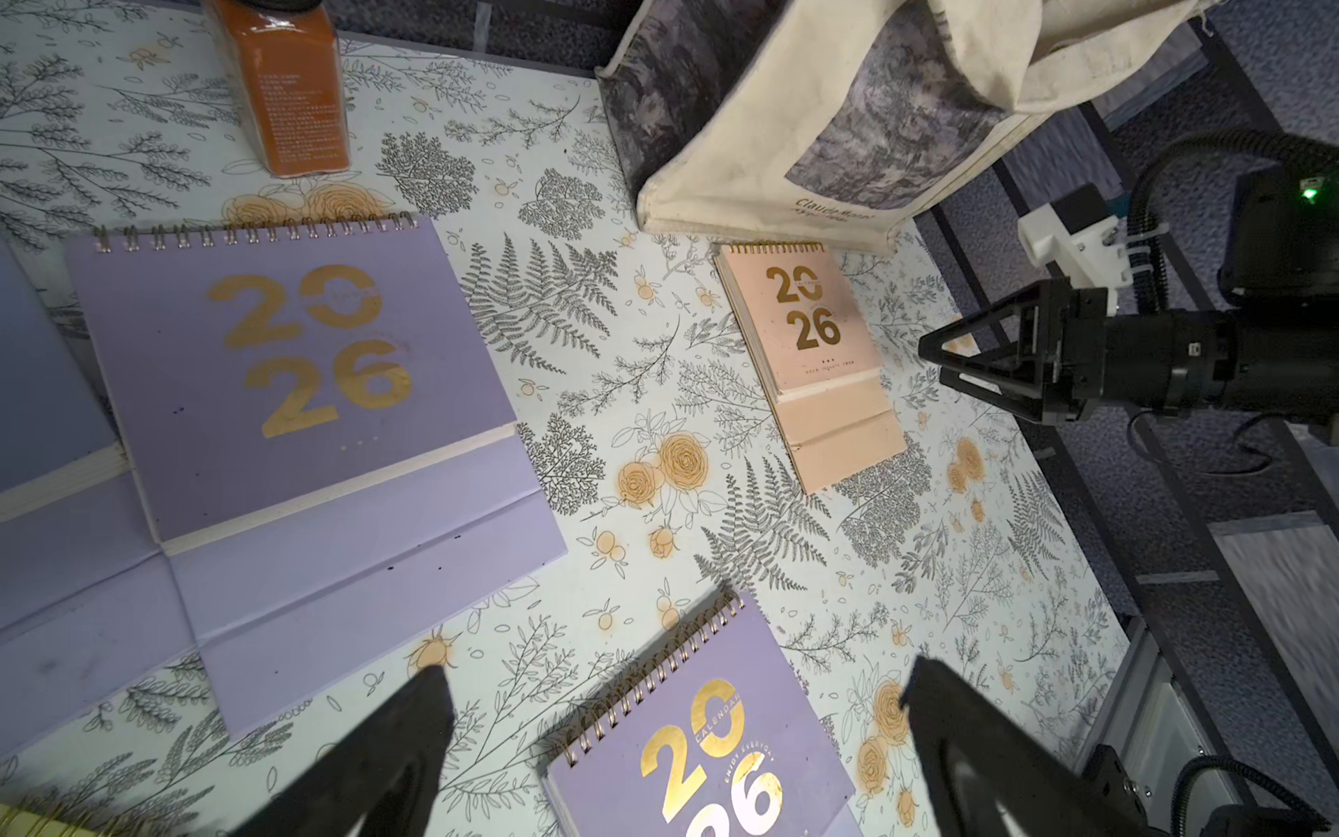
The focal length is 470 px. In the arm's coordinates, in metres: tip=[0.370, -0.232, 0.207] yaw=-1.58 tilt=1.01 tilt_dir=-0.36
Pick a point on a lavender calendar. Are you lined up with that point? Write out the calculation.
Lavender calendar: at (708, 754)
Going straight down, the gripper lands at: (505, 668)
Offset right in the image: about 0.117 m
Offset up in the image: about -0.043 m
Image right, in the arm's axes = (cos(yaw), sin(yaw)) = (cos(-1.58), sin(-1.58)) = (-0.009, -1.000)
Image up, in the arm's axes = (-sin(yaw), cos(yaw)) = (1.000, -0.009)
Move = offset right * image right + offset up * image up = 0.117 * (-0.009, -1.000) + (-0.043) * (1.000, -0.009) = (-0.044, -0.117) m
Target = tip + move = (0.370, -0.232) + (-0.044, -0.117) = (0.326, -0.349) m
Length of the move = sqrt((-0.044)^2 + (-0.117)^2) = 0.125 m
Lined up (within 0.02 m)? 0.125 >= 0.02, so no
